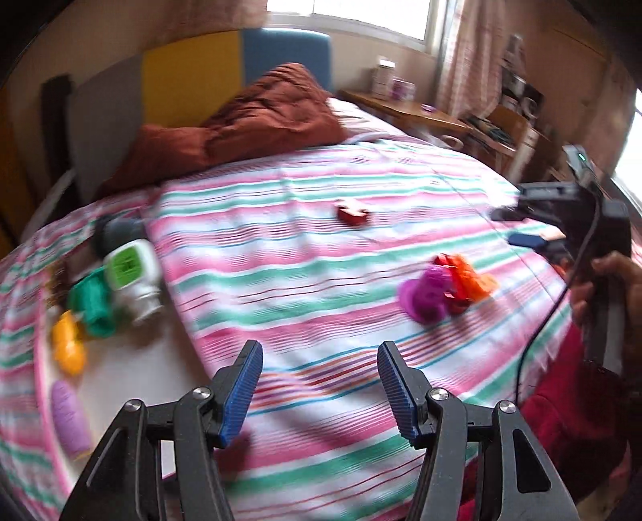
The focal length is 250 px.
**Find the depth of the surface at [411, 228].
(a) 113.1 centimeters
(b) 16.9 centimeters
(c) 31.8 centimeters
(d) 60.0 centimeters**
(c) 31.8 centimeters

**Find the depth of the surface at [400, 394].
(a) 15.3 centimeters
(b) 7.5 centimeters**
(b) 7.5 centimeters

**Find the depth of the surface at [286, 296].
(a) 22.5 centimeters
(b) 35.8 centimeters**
(a) 22.5 centimeters

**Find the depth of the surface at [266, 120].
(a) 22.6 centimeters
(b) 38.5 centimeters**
(b) 38.5 centimeters

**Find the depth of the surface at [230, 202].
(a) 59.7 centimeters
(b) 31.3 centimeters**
(b) 31.3 centimeters

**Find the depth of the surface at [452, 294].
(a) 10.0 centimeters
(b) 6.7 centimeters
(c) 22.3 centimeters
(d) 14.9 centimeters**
(c) 22.3 centimeters

